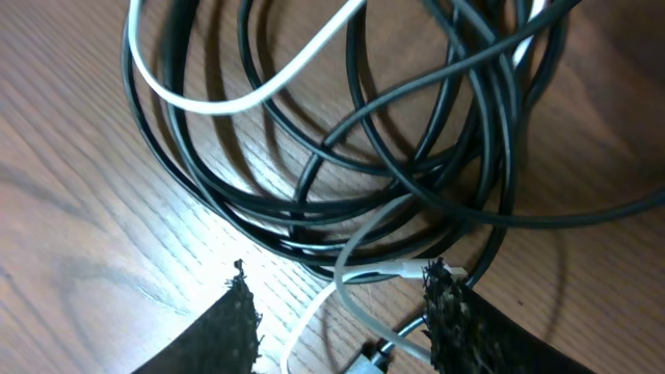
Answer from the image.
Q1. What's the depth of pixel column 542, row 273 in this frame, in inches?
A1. 5.4 inches

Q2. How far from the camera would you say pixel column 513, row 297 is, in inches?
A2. 5.5 inches

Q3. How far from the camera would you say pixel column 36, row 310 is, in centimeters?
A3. 19.5 centimeters

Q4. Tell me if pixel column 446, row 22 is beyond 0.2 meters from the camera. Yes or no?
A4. no

